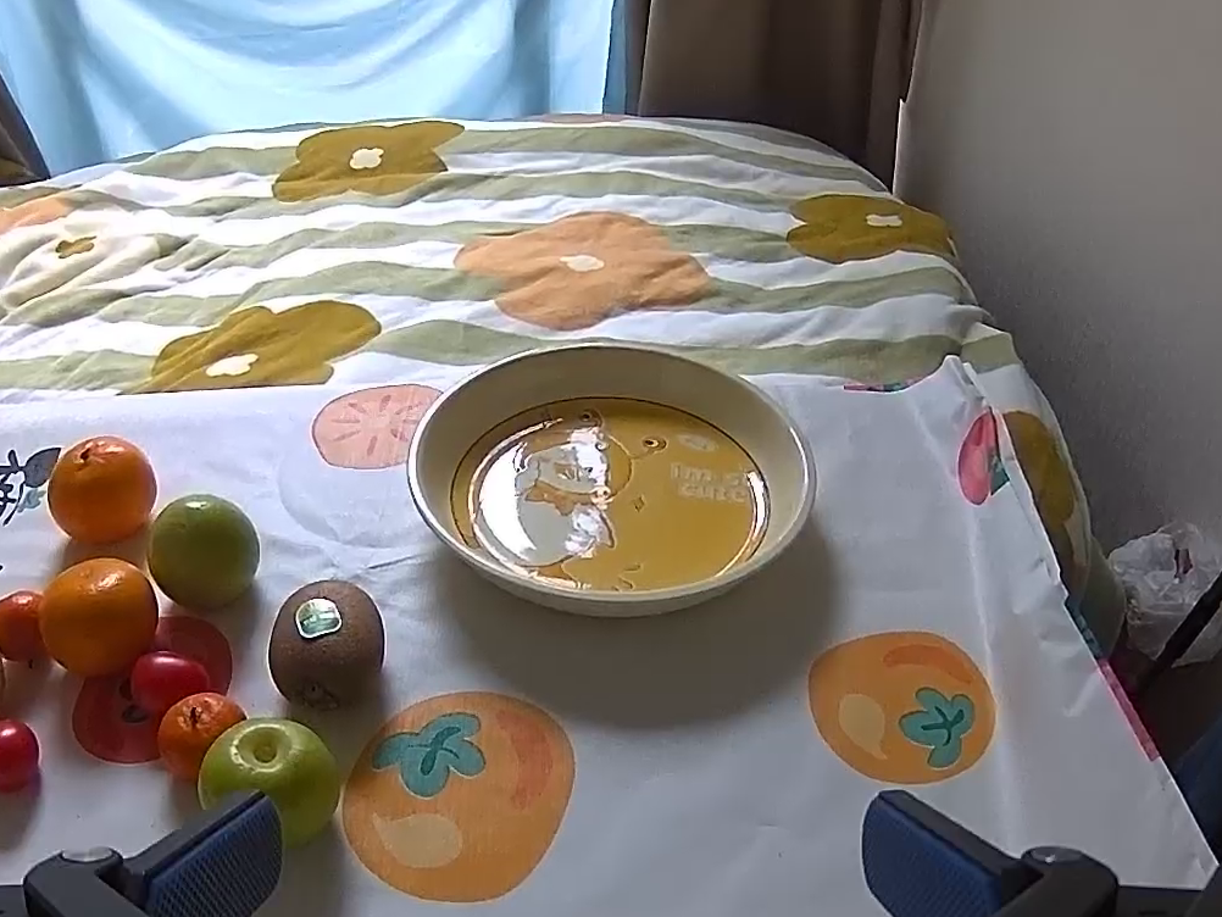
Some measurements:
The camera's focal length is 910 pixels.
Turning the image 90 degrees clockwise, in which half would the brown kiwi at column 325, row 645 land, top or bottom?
Top
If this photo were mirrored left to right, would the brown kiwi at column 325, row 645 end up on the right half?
Yes
